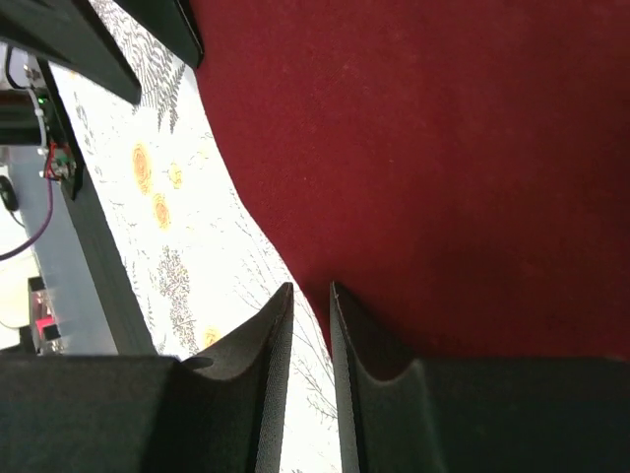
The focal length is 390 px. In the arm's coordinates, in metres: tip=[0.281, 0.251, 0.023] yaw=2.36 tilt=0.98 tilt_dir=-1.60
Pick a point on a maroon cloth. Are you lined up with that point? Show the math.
Maroon cloth: at (427, 153)
Spot straight below the gripper: (325, 286)
Gap right in the image ≈ 0.043 m
Gap up in the image ≈ 0.051 m
Image right, in the arm's axes = (cos(yaw), sin(yaw)) = (cos(2.36), sin(2.36)) = (-0.710, 0.704)
Image up, in the arm's axes = (-sin(yaw), cos(yaw)) = (-0.704, -0.710)
Move = gap right · image right + gap up · image up = 0.043 · (-0.710, 0.704) + 0.051 · (-0.704, -0.710) = (-0.066, -0.006) m
Goal = tip + move = (0.281, 0.251) + (-0.066, -0.006) = (0.215, 0.245) m
Length of the move = √((-0.066)² + (-0.006)²) = 0.066 m
Lined up (within 0.02 m)? 0.066 ≥ 0.02, so no
